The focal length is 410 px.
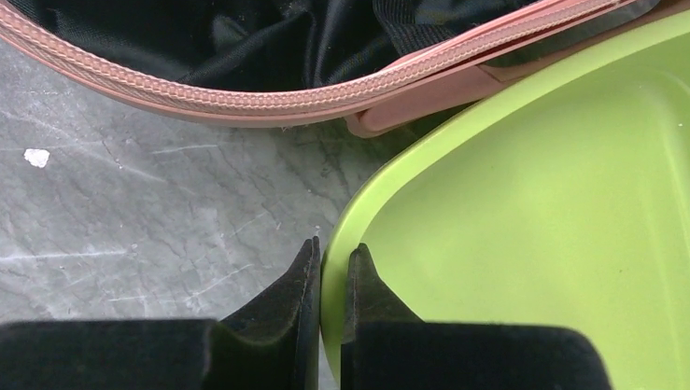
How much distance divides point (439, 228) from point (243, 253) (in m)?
0.103

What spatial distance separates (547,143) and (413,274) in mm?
92

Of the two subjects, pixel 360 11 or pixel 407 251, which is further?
pixel 407 251

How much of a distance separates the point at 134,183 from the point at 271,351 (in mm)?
187

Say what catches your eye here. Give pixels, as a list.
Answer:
- lime-green tray (399, 164)

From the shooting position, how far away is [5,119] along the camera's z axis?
186 millimetres

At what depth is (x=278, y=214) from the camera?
218 mm

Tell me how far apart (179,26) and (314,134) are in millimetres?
87

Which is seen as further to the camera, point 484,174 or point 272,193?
point 272,193

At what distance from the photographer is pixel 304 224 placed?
0.221 meters

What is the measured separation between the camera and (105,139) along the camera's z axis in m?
0.196

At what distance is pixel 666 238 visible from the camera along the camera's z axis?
22.0 centimetres

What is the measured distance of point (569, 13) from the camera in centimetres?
11.4

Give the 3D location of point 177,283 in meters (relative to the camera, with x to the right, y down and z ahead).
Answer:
(-0.086, 0.046, 0.210)

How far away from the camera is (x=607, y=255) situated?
0.703ft

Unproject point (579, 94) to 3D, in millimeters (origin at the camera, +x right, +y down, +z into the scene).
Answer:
(109, -47, 186)

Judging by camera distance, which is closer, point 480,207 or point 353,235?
point 353,235

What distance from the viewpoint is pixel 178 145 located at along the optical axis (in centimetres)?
20.3
